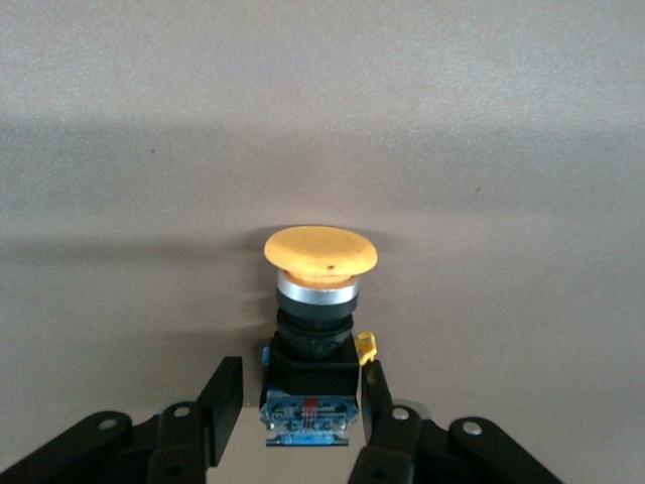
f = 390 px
Question: Please report the distance between the lens and the spot at (188, 103). Round it.
Answer: around 0.13 meters

Question: Please report the distance between the lens and the spot at (357, 230). Round it.
Answer: around 0.15 meters

Question: Please report the distance between the lens and the spot at (510, 178). Round it.
Answer: around 0.15 meters

Question: Please report the distance between the lens and the spot at (220, 148). Round it.
Answer: around 0.14 meters

Question: Please report the distance between the lens and the spot at (544, 454). Round it.
Answer: around 0.19 meters

Question: Please report the distance between the lens and the spot at (368, 273). Round it.
Answer: around 0.16 meters

Question: I'd like the distance from the camera to the spot at (290, 247). Round it.
Answer: around 0.12 meters

